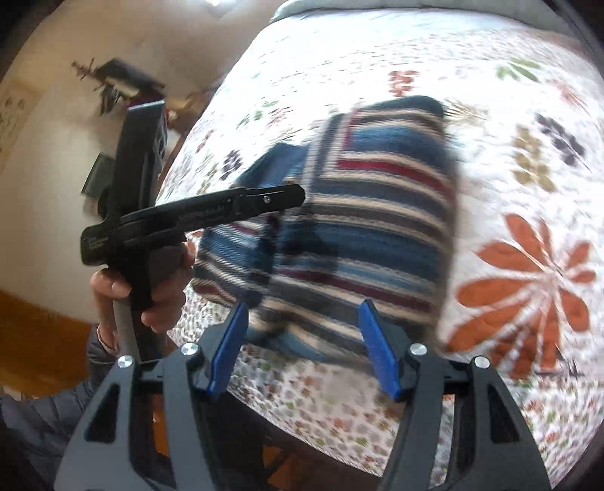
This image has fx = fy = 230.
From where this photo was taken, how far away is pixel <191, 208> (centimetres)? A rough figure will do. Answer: approximately 12 cm
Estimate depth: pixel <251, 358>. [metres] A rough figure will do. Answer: approximately 0.30 m
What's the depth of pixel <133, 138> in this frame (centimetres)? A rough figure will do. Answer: approximately 11 cm
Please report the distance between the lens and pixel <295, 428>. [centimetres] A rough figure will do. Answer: approximately 23 cm
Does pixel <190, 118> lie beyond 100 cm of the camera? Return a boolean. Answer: true
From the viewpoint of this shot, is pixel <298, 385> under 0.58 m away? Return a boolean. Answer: true
